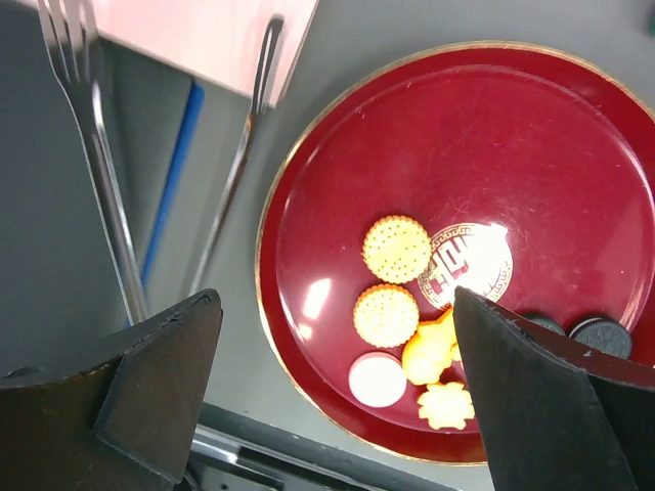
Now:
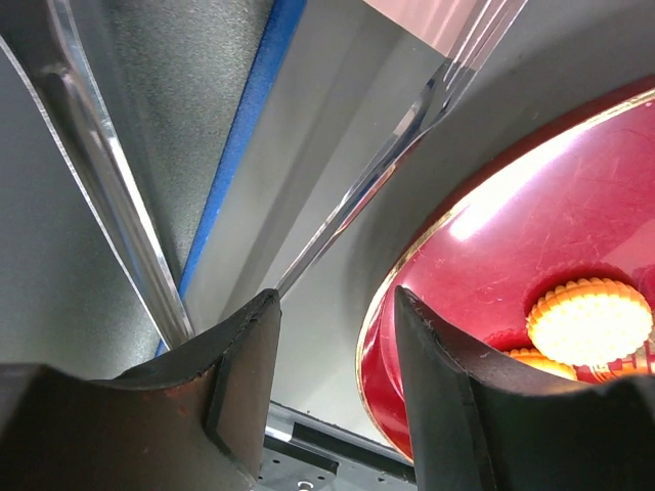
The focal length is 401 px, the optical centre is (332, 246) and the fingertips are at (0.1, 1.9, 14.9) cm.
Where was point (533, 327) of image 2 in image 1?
[365, 256]
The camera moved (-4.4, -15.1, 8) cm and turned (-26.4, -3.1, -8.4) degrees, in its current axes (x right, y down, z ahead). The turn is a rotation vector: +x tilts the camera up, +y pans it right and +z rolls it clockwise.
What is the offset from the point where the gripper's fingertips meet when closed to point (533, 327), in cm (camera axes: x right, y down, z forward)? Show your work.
Match in image 1: (365, 256)
Lens distortion: small
Corrected for the turn = (365, 256) rotated by (26.4, 3.1, 8.4) degrees = (404, 67)
Shift in y = 67 - 327 = -260 px
Pixels from centre = 67 - 246 = -179 px
Depth = (focal length * move down - pixels from centre * move ahead) / shift = (401 * (-15.1) - (-179) * 8) / (-260) = (-6055.1 - (-1432)) / (-260) = -4623.1 / (-260) = 17.8 cm
Right of the camera = (x - centre x) * depth / focal length = (533 - 332) * 17.8 / 401 = 8.9 cm
Down from the camera = (y - centre y) * depth / focal length = (327 - 246) * 17.8 / 401 = 3.6 cm
Offset = (right, down, depth) - fingertips = (8.9, 3.6, 17.8) - (0.1, 1.9, 14.9) = (8.8, 1.7, 2.9) cm
Between the fingers? no
